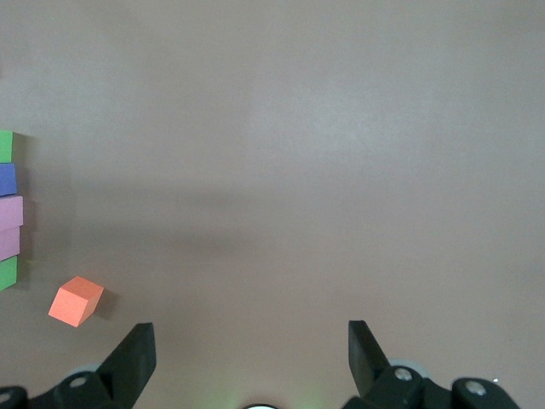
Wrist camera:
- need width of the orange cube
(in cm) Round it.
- Probably around 8 cm.
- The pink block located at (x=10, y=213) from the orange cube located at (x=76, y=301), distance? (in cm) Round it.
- It comes to 21 cm.
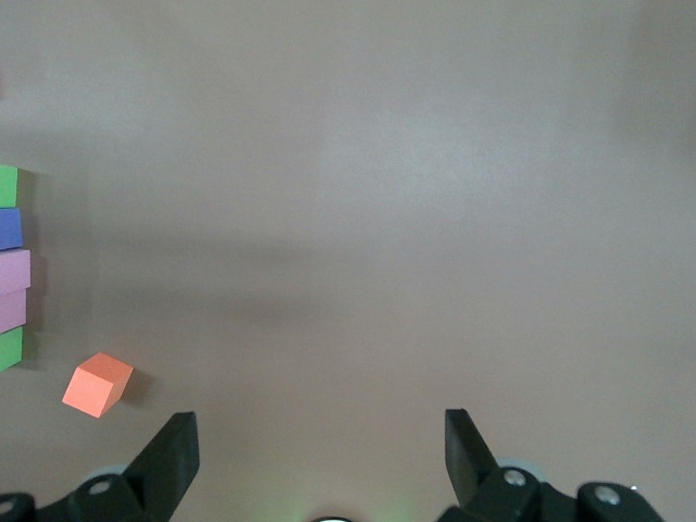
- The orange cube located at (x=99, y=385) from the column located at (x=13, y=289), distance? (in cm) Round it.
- It comes to 20 cm.
